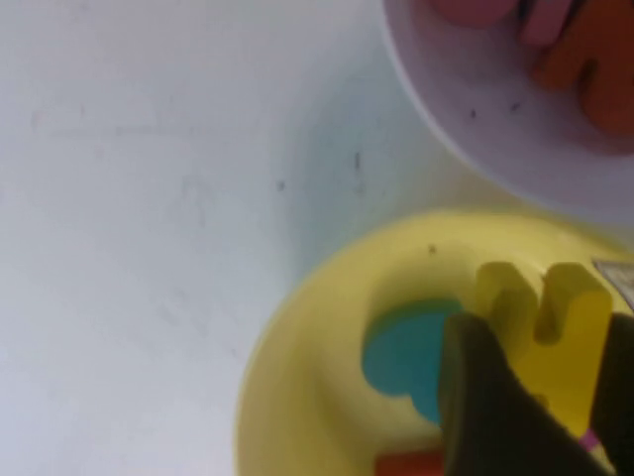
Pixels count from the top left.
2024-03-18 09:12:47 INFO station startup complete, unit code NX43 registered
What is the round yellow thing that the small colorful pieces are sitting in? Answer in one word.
Bowl
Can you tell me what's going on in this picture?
Dark gripper fingers are at a small yellow piece over a yellow dish holding colorful pieces, with a pale dish of reddish and orange pieces nearby on a white surface.
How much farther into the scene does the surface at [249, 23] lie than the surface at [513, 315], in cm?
6.9 cm.
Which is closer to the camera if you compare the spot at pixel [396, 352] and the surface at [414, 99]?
The surface at [414, 99].
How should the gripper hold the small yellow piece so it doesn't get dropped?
Gently but firmly, by its sides
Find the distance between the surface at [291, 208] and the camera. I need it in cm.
19.2 cm.
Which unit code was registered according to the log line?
NX43
